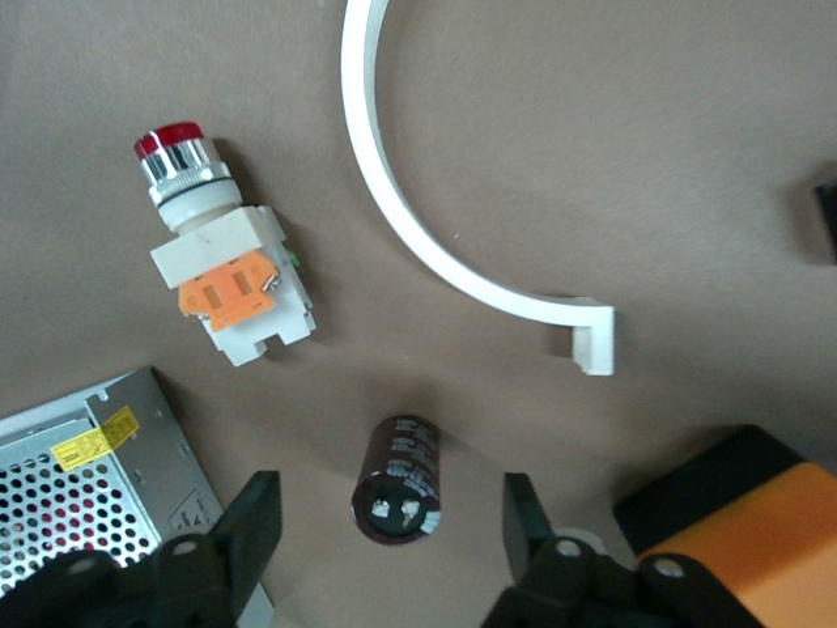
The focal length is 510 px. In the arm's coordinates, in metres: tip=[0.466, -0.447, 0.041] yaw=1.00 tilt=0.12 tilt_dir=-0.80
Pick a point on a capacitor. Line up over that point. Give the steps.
Capacitor: at (396, 504)
Where the gripper would land: (390, 511)
Gap right in the picture ≈ 0.002 m
Gap up in the picture ≈ 0.002 m
Picture right, in the arm's axes = (cos(yaw), sin(yaw)) = (cos(1.00), sin(1.00)) = (0.540, 0.841)
Picture up, in the arm's axes = (-sin(yaw), cos(yaw)) = (-0.841, 0.540)
Move = gap right × picture right + gap up × picture up = 0.002 × (0.540, 0.841) + 0.002 × (-0.841, 0.540) = (-0.001, 0.003) m
Target = tip + move = (0.466, -0.447) + (-0.001, 0.003) = (0.465, -0.444) m
Distance to move = √((-0.001)² + 0.003²) = 0.003 m
Lined up already (within 0.02 m)? 0.003 < 0.02, so yes
